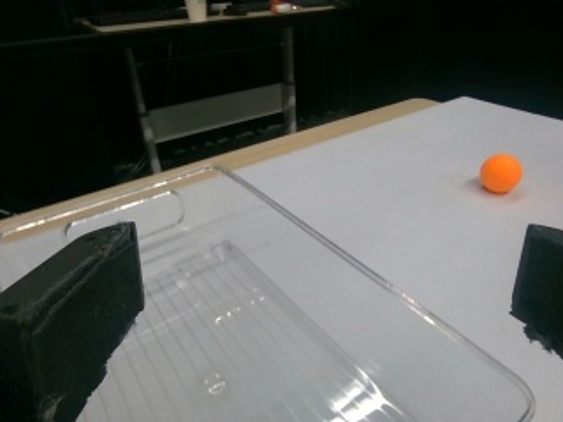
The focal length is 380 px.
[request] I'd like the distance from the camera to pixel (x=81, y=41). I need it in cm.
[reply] Approximately 94.8 centimeters.
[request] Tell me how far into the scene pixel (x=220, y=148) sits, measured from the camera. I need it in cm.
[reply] Close to 215.4 centimeters.
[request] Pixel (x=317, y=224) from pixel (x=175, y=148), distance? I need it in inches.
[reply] Around 74.1 inches.
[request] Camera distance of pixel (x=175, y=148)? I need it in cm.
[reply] The depth is 211.8 centimeters.
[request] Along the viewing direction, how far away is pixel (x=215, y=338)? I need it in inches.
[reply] Approximately 10.3 inches.
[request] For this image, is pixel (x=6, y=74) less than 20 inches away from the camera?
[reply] No
